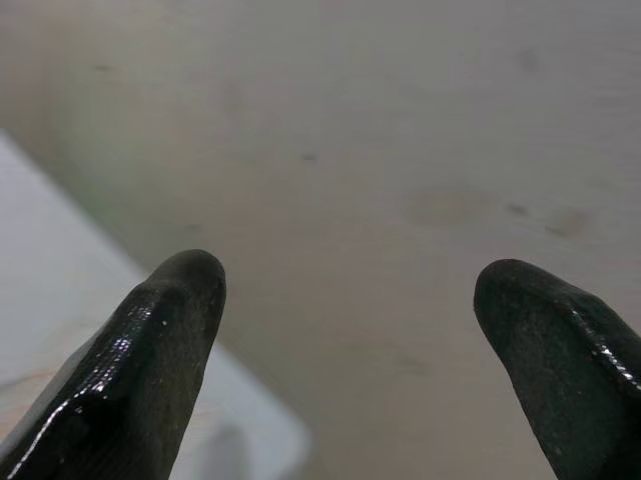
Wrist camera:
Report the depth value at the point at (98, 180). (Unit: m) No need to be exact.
About 0.90 meters
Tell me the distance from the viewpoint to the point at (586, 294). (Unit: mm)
About 76 millimeters
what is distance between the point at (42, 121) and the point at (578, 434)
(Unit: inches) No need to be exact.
About 49 inches
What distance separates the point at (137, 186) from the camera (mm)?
About 849 millimeters
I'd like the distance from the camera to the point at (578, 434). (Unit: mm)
About 67 millimeters
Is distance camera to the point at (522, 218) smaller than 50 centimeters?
Yes
